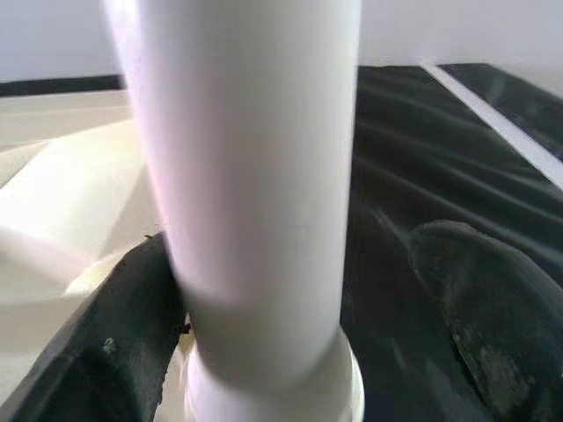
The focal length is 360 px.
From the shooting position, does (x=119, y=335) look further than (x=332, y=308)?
No

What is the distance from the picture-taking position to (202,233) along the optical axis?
0.207 feet

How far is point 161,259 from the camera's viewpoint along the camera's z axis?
74 millimetres

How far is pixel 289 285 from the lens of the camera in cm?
7.1

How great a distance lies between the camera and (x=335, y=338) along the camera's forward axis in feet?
0.285

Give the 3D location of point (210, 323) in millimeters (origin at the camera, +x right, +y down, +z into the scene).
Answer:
(-15, 25, 74)

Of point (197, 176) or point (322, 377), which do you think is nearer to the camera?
point (197, 176)

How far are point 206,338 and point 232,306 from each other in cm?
1.3

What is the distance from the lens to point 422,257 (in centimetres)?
9.1

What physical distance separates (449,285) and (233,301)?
49 millimetres

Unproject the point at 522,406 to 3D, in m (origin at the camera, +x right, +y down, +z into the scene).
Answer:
(0.041, 0.034, 0.061)

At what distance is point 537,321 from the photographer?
0.197ft

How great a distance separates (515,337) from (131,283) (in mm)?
71

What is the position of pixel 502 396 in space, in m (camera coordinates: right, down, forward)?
(0.040, 0.035, 0.064)

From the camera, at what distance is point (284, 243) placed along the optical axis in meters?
0.066

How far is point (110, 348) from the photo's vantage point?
0.195ft

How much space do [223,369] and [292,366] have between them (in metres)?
0.015

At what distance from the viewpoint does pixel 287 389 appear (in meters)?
0.078

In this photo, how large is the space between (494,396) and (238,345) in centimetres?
5.0
